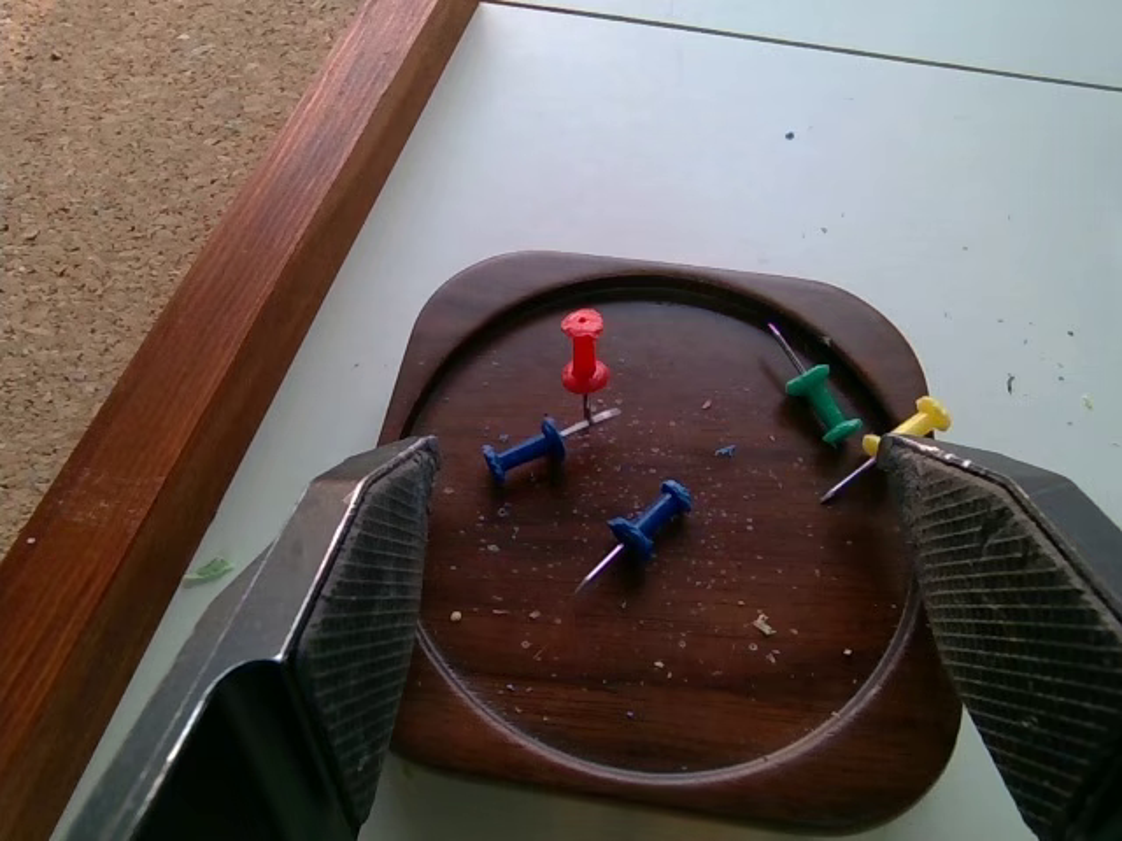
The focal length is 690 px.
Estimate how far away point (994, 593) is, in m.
0.073
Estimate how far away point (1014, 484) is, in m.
0.074
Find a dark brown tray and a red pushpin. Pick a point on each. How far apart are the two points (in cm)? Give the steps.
Dark brown tray: pixel (547, 691), depth ≈ 9.8 cm
Red pushpin: pixel (586, 375), depth ≈ 11.7 cm
Offset in the image plane ≈ 4.7 cm
Depth offset = 11.7 − 9.8 = 1.9 cm
Straight-line distance = √(offset in the image plane² + depth offset²) = √(4.7² + 1.9²) = 5.1 cm
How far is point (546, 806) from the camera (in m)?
0.098
